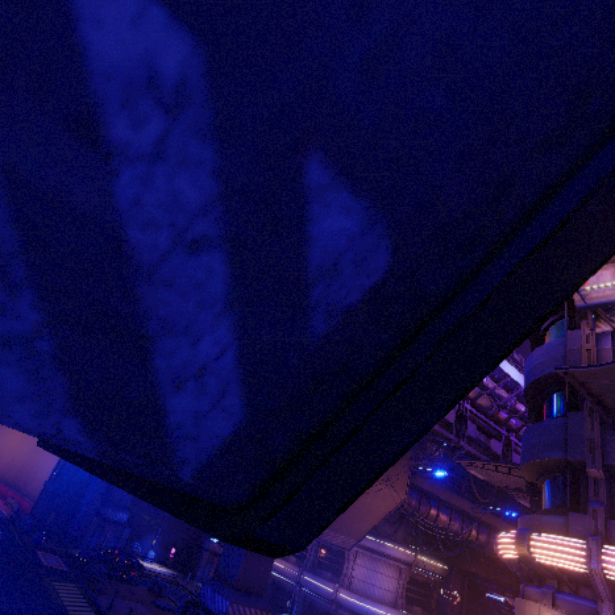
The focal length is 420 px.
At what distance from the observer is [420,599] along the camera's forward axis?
129 ft

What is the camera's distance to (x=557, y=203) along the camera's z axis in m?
0.78

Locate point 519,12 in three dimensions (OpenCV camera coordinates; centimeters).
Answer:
(32, -45, 63)

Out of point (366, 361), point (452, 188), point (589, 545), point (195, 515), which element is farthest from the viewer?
point (589, 545)

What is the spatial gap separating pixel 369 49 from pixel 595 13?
1.25ft

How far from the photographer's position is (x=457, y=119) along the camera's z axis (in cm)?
69

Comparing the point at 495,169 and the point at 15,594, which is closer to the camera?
the point at 495,169

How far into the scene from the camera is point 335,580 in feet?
128

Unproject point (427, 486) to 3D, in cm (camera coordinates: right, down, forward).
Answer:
(793, 1188, 2934)

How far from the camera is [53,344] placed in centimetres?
70

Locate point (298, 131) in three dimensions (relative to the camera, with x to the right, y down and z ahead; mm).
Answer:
(-15, -272, 631)

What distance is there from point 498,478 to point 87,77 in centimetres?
2549

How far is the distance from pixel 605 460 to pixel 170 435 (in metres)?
15.6

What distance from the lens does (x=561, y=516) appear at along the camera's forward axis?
43.4 feet

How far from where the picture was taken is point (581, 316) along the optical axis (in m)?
16.0

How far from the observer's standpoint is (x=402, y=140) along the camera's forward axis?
26.7 inches

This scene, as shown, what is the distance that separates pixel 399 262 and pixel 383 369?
0.24 metres

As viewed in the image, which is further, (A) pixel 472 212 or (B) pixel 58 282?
(A) pixel 472 212

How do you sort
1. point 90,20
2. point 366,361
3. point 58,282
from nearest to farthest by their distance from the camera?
point 90,20, point 58,282, point 366,361

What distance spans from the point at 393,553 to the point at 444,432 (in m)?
20.1

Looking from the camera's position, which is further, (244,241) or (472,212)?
(472,212)

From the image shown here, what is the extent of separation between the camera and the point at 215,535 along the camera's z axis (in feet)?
3.38

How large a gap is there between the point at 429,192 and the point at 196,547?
56.2 m
